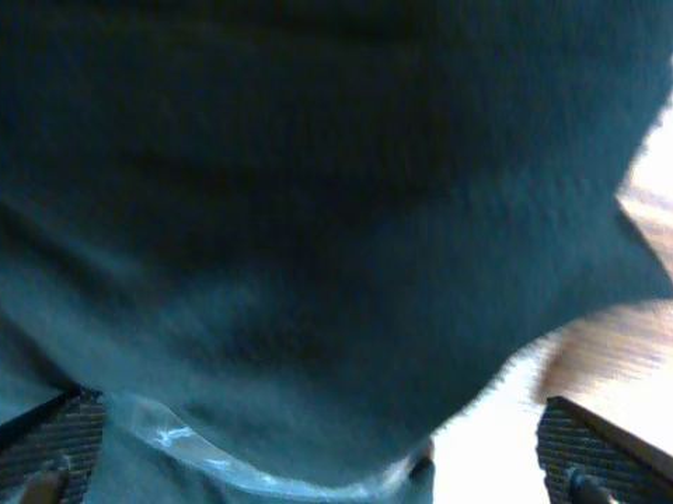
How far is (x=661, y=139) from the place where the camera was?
6.5cm

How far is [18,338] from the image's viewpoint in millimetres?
84

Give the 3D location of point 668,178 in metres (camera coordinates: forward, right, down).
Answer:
(0.068, 0.048, -0.011)

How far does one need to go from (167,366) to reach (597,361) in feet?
0.266

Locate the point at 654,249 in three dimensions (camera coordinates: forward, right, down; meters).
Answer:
(0.075, 0.051, 0.000)

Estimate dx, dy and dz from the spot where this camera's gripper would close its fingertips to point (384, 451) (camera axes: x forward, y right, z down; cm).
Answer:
(-0.5, 1.4, 0.5)

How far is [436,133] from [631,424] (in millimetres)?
80

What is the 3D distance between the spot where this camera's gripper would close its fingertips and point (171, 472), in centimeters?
4.2

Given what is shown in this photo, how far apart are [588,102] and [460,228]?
0.077 feet

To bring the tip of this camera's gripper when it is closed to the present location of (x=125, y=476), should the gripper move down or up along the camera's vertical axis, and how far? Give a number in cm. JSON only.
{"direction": "down", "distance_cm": 2.1}

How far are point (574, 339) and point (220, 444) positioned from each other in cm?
7.2

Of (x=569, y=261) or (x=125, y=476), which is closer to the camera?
(x=569, y=261)

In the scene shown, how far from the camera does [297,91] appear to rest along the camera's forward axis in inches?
2.46

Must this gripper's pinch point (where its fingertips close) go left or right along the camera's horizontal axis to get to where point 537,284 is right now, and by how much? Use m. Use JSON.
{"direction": "right", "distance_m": 0.038}

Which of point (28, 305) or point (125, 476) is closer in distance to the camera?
point (28, 305)

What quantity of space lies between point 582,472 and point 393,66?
75mm

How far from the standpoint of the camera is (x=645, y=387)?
0.297 ft

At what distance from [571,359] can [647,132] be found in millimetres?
45

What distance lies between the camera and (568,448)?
85mm

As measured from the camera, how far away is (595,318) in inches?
3.30

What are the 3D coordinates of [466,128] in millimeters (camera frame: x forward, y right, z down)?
(63, 18, -17)

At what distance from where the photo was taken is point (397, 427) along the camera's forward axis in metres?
0.088

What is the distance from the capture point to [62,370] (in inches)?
3.48

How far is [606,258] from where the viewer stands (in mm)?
77
